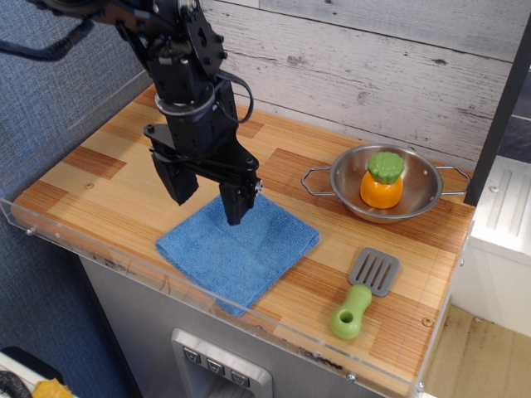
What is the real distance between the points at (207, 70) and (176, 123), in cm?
4.8
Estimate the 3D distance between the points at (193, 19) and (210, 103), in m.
0.06
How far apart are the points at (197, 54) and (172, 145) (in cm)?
9.0
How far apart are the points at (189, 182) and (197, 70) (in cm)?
12.5
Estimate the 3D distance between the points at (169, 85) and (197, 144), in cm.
4.7
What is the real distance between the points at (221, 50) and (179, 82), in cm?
4.1
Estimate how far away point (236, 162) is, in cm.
35.3
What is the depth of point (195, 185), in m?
0.43
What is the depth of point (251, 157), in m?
0.35
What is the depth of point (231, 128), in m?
0.38
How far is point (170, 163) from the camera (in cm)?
39.1
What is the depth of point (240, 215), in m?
0.38
